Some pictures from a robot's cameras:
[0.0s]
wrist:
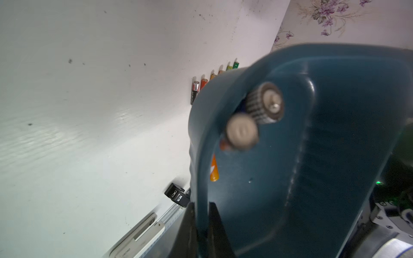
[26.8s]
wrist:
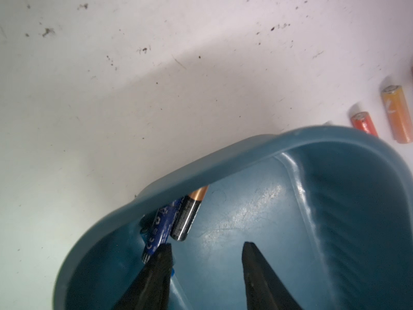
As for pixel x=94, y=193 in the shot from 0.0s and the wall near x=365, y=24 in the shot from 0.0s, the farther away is the wall near x=365, y=24 in the shot from 0.0s.
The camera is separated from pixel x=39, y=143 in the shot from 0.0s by 112 mm.
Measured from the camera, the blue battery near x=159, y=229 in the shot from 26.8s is 121 mm away.
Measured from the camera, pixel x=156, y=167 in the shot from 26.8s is 128 mm away.
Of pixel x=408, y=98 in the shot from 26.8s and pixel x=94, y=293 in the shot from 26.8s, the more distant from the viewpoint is pixel x=408, y=98 in the shot from 26.8s.
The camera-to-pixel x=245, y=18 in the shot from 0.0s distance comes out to 266 mm.
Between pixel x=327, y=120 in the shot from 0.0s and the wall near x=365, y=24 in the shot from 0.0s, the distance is 578 mm.
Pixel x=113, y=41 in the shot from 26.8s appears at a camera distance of 109 mm.
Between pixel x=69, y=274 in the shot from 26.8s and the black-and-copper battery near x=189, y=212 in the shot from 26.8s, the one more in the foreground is pixel x=69, y=274 in the shot from 26.8s.
